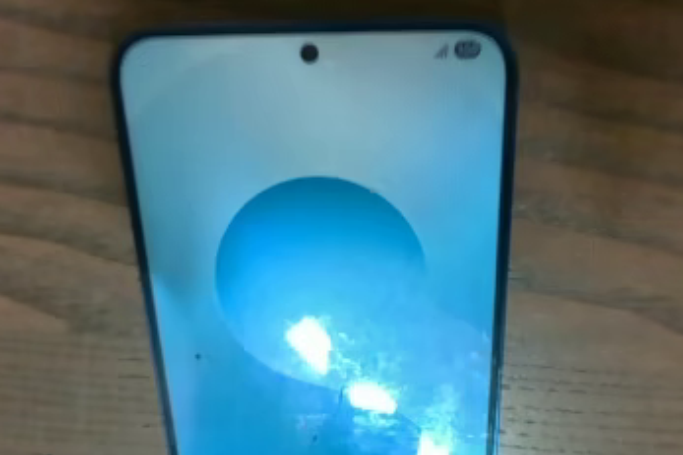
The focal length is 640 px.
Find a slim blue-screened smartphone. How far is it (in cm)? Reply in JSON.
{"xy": [319, 136], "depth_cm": 12.1}
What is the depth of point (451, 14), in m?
0.121
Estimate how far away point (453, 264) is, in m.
0.129
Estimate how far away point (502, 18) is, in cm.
12.2
